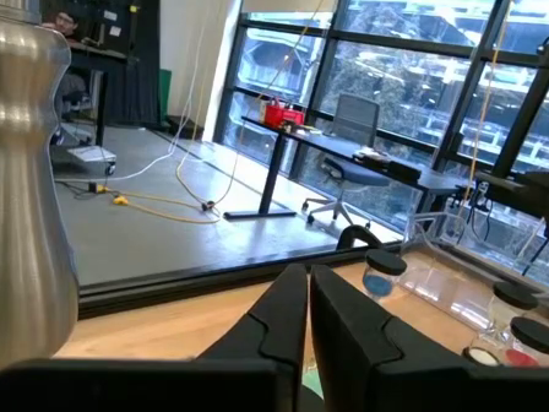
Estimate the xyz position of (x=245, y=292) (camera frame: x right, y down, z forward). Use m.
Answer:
(-0.036, 0.108, 0.492)

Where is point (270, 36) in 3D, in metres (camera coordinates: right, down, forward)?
(-0.053, -1.981, 4.654)

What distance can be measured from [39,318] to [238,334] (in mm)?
140

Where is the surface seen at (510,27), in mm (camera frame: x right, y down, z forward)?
(1850, -1399, 3137)

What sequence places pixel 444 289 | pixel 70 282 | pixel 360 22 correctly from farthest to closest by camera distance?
pixel 360 22 → pixel 444 289 → pixel 70 282

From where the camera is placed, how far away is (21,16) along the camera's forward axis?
136 mm

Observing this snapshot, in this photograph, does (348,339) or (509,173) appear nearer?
(348,339)

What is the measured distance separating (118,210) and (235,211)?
929 mm

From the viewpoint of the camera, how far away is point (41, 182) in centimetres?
15.9

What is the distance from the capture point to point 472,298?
0.554 m

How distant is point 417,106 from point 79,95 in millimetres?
2963

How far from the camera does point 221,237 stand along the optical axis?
9.027 feet

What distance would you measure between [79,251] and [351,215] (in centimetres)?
240.0

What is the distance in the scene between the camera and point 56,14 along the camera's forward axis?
2.762 meters

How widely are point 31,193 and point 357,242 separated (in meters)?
0.641

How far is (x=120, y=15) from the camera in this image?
2.921 m

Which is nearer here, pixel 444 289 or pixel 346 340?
pixel 346 340

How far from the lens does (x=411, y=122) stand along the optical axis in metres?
3.660

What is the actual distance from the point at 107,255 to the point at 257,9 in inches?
148.55

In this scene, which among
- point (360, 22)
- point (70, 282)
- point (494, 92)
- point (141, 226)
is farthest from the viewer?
point (360, 22)

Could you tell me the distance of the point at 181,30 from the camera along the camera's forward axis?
510.5 centimetres

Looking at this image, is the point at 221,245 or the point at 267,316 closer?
the point at 267,316

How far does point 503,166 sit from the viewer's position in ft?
3.943
